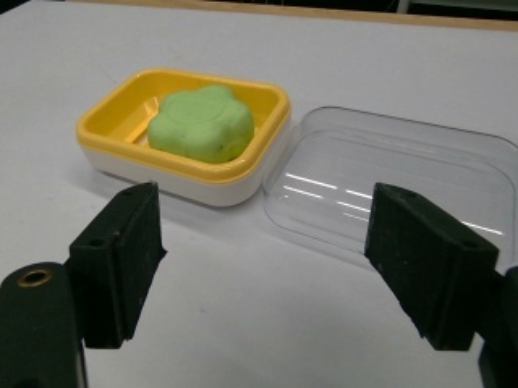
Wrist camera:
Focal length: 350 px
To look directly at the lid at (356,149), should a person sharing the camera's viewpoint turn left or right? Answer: right
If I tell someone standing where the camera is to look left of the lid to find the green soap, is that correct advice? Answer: yes
